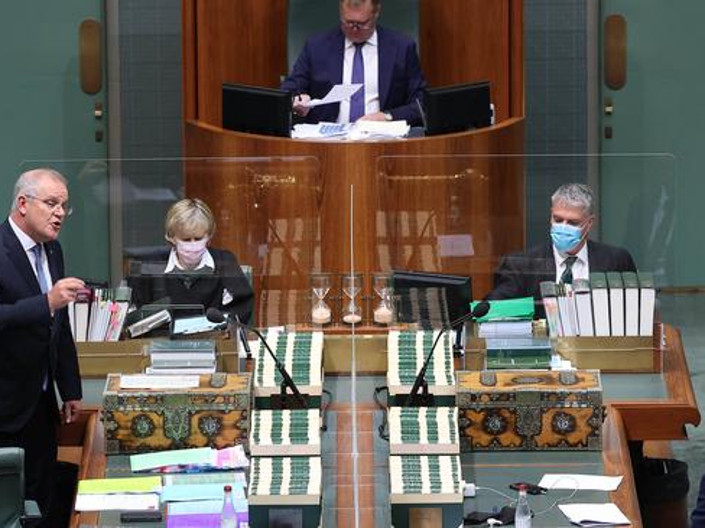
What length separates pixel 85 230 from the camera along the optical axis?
46.7ft

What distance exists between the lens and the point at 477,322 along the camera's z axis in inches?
501

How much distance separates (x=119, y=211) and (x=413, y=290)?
1528 millimetres

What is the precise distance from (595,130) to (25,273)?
8883 mm

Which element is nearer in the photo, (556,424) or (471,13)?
(556,424)

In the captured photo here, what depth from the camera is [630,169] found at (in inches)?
552

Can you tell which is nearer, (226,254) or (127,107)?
(226,254)

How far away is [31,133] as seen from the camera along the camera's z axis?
20.4 metres

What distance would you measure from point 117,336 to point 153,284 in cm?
37

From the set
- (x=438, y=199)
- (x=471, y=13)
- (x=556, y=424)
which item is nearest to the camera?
(x=556, y=424)

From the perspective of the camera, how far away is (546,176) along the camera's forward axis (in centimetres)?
1409

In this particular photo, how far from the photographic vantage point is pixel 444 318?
1263cm

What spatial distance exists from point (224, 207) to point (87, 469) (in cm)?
275

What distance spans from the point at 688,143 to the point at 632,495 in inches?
389

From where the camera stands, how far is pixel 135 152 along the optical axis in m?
20.3

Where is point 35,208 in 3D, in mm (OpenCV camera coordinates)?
(-927, -163, 11754)

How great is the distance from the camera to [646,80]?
66.8ft

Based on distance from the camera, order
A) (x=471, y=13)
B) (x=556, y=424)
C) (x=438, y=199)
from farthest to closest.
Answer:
(x=471, y=13)
(x=438, y=199)
(x=556, y=424)

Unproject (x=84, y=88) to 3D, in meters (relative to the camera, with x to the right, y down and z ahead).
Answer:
(-1.34, -0.88, 20.13)

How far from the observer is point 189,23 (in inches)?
701

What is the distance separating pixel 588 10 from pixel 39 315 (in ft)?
29.8

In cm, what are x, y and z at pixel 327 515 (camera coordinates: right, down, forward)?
(-7, 66, 1048)

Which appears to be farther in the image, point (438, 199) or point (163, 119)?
point (163, 119)
